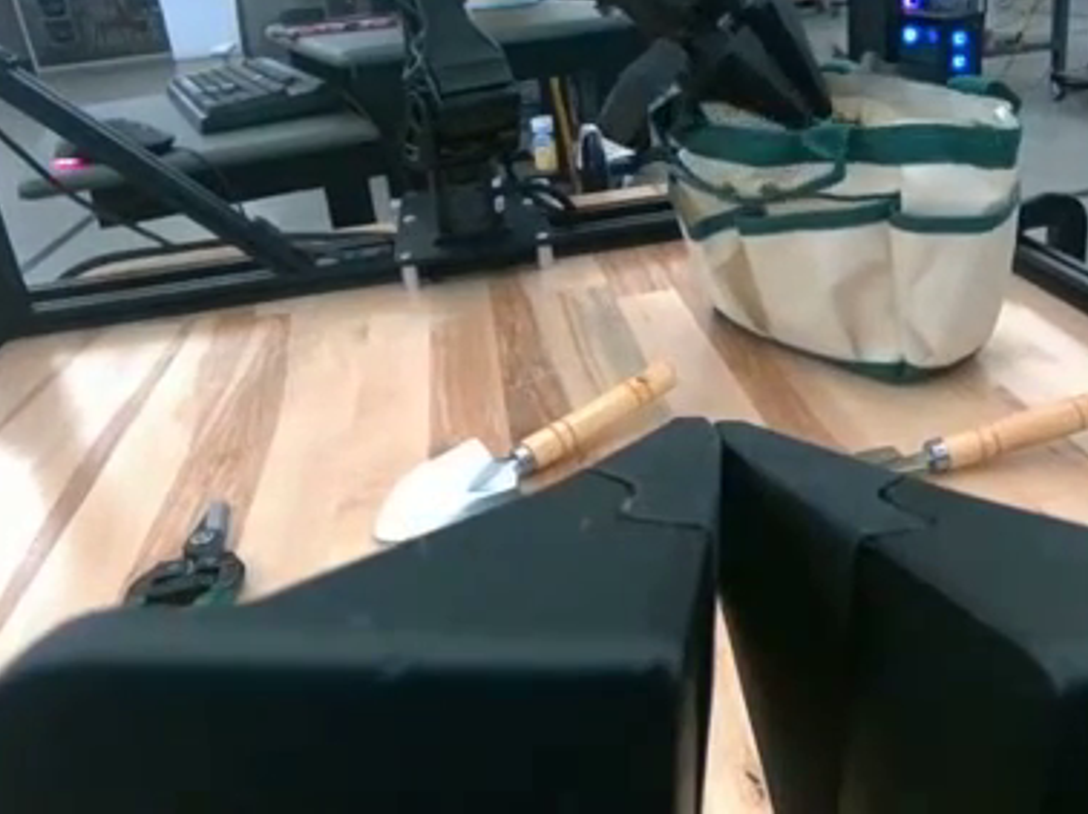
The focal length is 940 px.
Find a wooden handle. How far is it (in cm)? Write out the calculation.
Location: (562, 438)
Endpoints: (537, 456), (674, 376)
Apparent size = √((674 − 537)² + (456 − 376)²) = 159 px
Actual size ≈ 8.6 cm
Depth = focal length × actual size / apparent size = 940 × 8.6 / 159 = 50.8 cm
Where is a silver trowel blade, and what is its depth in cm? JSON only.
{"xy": [436, 499], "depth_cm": 43.7}
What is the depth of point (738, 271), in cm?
53.6
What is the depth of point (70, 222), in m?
0.852
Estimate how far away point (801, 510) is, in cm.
7.3
